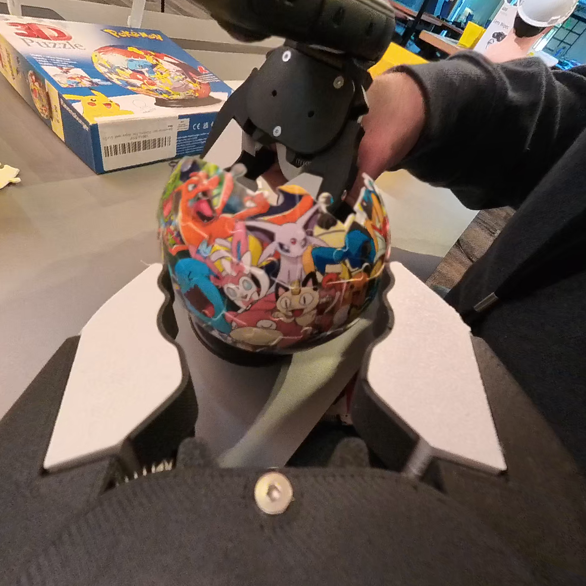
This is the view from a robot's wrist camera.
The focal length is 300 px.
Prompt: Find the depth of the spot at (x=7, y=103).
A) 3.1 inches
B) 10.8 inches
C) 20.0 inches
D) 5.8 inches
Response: B) 10.8 inches

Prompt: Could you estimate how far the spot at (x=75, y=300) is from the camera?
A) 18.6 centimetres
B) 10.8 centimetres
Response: A) 18.6 centimetres

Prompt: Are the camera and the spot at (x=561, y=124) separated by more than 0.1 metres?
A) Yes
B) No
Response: A) Yes

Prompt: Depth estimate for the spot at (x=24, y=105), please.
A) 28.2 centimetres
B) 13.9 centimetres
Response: A) 28.2 centimetres

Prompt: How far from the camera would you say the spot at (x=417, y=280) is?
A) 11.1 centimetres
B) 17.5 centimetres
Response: A) 11.1 centimetres

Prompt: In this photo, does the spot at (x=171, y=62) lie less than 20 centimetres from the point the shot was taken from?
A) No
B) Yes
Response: A) No

